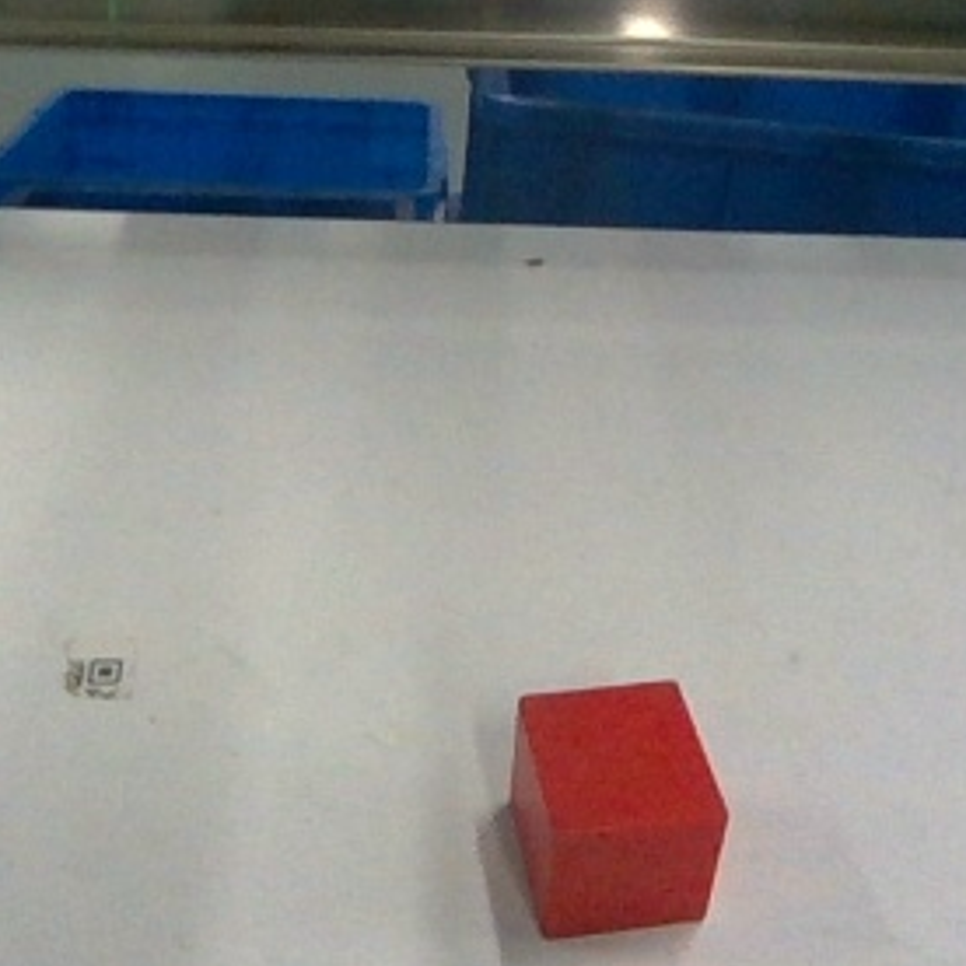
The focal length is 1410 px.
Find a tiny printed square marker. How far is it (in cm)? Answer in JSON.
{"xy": [99, 673], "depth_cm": 34.7}
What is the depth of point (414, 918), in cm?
29.3
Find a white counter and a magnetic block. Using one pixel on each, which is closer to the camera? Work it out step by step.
White counter: at (323, 425), depth ≈ 43.8 cm
Magnetic block: at (617, 806), depth ≈ 27.5 cm
Compare the depths: 27.5 < 43.8
Closer: magnetic block
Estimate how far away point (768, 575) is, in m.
0.386
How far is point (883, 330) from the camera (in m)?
0.501
